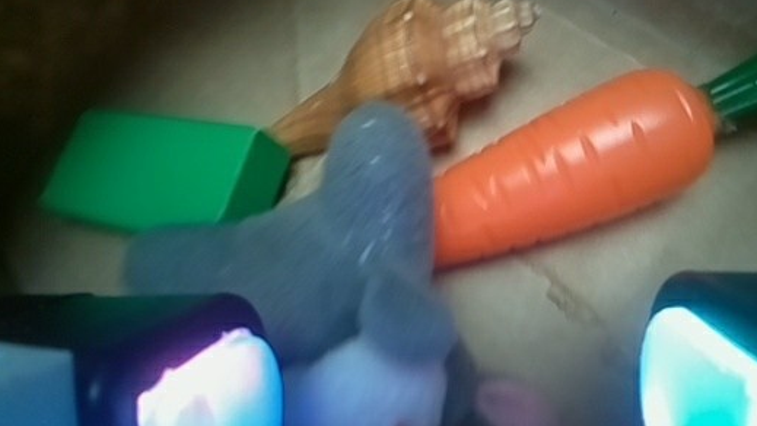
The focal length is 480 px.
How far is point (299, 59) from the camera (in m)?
0.137
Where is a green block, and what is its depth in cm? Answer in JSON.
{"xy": [132, 169], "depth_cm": 11.4}
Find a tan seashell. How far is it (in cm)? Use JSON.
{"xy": [426, 56], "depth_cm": 10.4}
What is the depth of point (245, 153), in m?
0.107
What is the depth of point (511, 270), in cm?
11.6
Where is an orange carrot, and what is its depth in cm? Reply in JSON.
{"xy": [627, 143], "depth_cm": 9.8}
